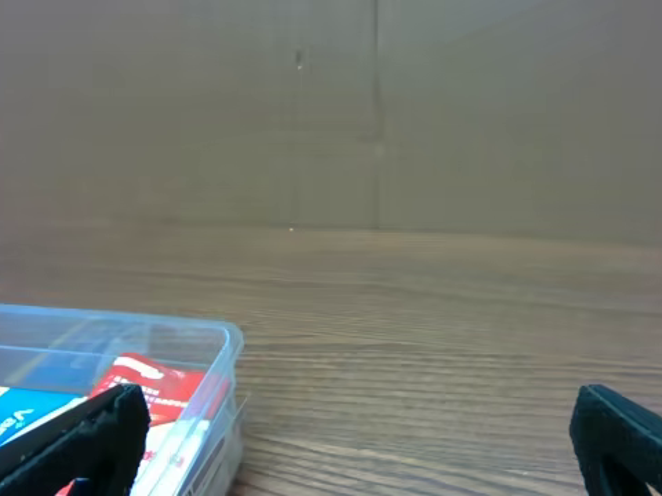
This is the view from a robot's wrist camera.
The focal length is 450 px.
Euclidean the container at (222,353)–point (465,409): 187 mm.
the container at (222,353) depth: 272 mm.
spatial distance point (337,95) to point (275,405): 391 mm.
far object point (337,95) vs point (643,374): Point (337,95).
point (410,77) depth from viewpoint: 542 mm.
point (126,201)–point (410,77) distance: 480 mm.
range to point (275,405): 352 mm.
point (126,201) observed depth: 726 mm.
